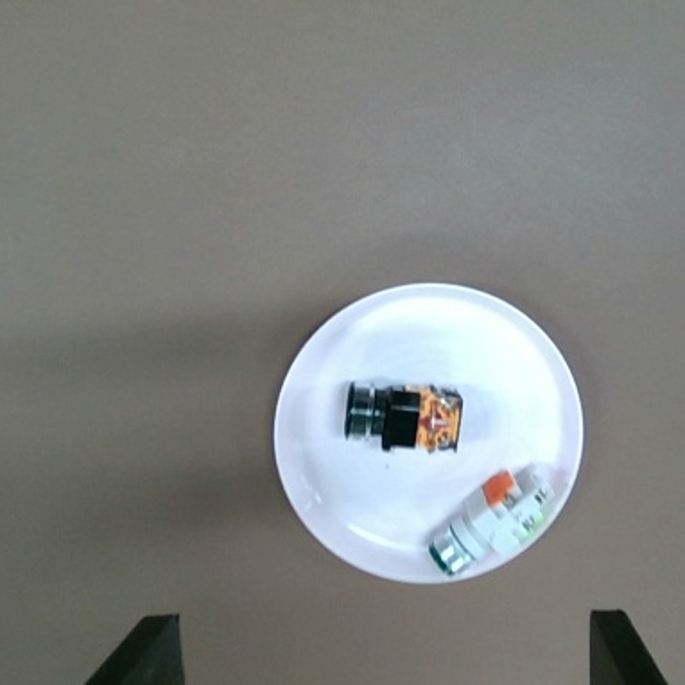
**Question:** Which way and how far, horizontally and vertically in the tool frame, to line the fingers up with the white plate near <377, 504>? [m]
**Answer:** left: 0.020 metres, down: 0.055 metres

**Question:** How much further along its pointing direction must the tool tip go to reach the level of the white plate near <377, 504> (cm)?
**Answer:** about 26.8 centimetres

